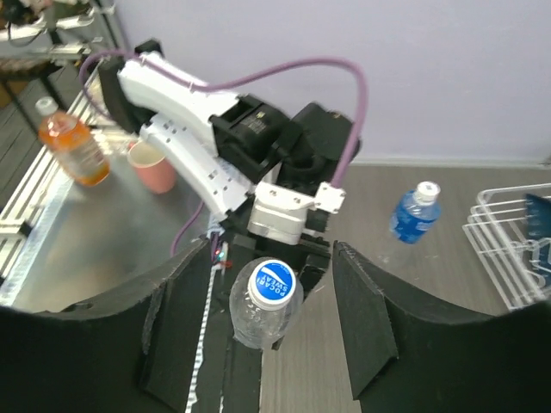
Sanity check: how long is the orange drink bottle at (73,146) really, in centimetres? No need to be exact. 20 cm
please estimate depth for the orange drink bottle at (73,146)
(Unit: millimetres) 679 mm
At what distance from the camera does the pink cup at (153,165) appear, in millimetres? 673 mm
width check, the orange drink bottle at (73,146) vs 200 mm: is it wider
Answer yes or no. no
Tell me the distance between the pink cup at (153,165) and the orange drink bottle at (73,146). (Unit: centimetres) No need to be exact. 17 cm
